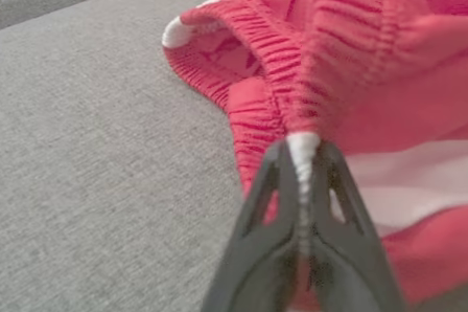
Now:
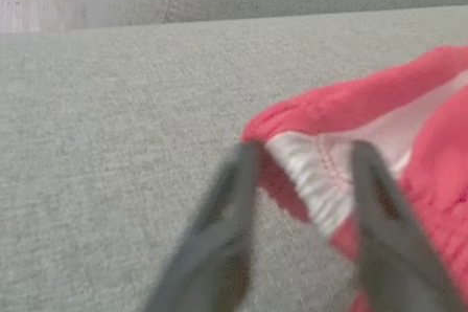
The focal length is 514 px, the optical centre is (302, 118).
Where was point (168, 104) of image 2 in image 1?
out of view
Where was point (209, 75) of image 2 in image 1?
out of view
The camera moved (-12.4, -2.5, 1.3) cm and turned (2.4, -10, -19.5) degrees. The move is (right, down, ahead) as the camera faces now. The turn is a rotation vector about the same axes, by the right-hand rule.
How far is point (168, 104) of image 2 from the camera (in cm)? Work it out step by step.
In image 1: out of view, so can't triangulate
Depth ≈ 19.9 cm
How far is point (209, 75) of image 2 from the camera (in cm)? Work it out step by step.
In image 1: out of view, so can't triangulate
Depth ≈ 22.2 cm
